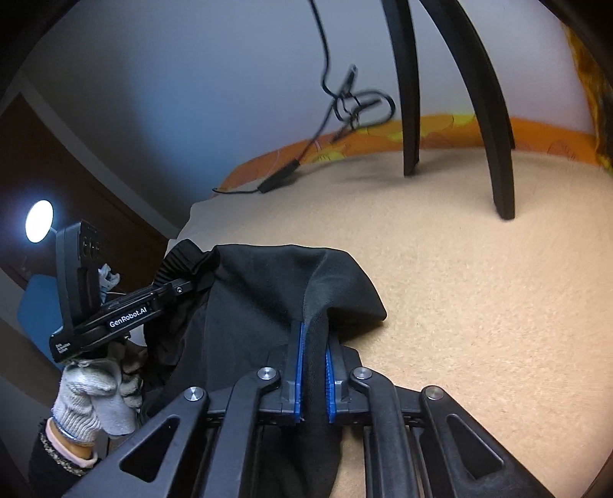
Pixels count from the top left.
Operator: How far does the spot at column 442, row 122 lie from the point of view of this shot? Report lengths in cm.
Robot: 17.8
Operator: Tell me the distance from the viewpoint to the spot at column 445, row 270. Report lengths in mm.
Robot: 103
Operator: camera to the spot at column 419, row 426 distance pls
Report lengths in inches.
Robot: 2.2
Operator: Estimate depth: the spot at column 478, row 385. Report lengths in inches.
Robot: 2.6
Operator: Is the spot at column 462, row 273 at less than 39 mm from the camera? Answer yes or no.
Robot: No.
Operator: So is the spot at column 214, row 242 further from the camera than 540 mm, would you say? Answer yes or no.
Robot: No.
